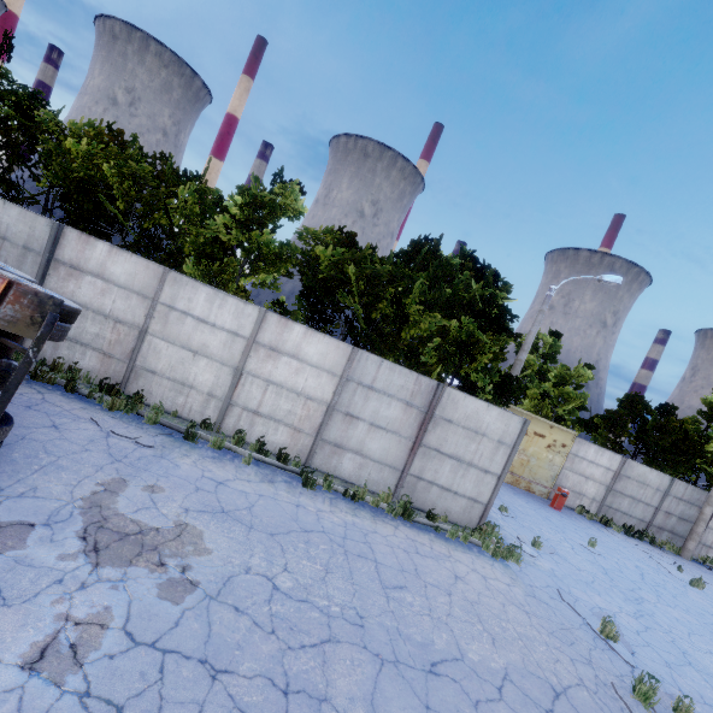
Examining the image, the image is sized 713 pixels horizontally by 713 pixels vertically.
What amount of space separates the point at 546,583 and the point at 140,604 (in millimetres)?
9751

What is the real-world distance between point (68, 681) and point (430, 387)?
31.0ft

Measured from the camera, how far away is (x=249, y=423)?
10906 millimetres

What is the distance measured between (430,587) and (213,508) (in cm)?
452

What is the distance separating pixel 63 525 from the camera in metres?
5.34

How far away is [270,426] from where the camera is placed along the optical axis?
1094 centimetres

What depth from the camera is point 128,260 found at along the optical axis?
10466 mm

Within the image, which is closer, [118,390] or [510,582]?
[510,582]

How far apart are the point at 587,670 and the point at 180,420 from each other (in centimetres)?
1065

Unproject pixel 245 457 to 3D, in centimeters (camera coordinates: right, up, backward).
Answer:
(-278, -252, -960)

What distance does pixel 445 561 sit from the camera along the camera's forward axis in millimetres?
8843

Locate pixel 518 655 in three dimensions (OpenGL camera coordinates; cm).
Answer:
(282, -522, -655)

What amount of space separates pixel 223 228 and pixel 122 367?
5.35m

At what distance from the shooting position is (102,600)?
448cm

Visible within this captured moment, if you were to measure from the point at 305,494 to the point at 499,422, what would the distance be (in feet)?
19.5

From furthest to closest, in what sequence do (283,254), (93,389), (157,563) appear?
(283,254) → (93,389) → (157,563)

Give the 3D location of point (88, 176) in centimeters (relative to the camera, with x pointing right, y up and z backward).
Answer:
(-830, 556, -1217)

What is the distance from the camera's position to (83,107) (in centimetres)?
8064

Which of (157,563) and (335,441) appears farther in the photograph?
(335,441)

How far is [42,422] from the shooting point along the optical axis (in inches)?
305

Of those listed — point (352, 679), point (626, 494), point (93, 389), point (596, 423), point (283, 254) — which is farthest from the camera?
point (596, 423)

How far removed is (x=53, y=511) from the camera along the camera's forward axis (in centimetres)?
554

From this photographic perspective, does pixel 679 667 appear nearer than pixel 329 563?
No
